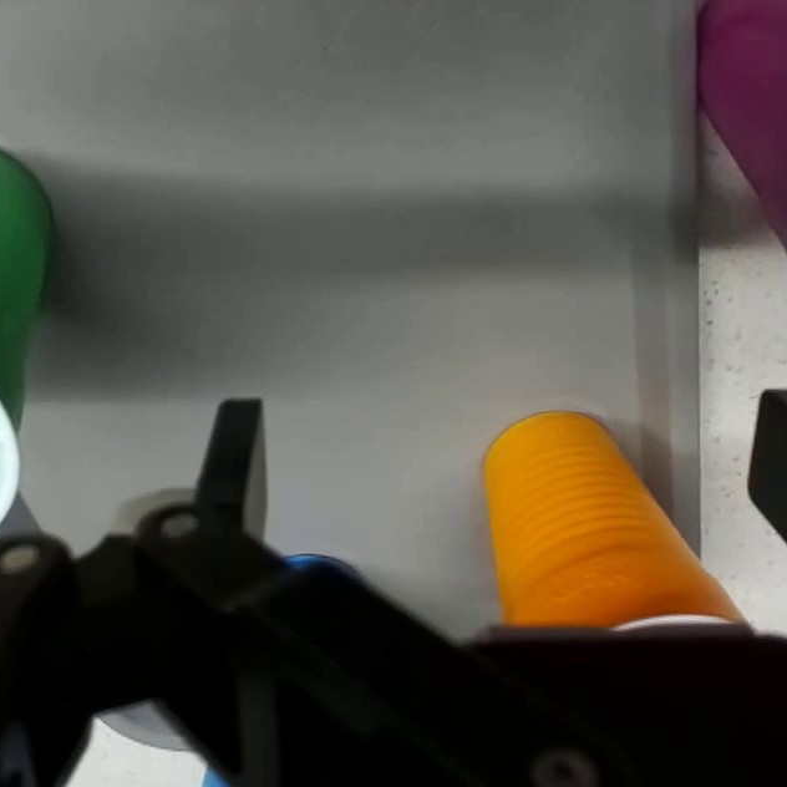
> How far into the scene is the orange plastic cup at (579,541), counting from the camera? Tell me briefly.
Maybe 12.3 in.
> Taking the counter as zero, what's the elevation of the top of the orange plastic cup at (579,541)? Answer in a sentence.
It reaches 4.3 in.
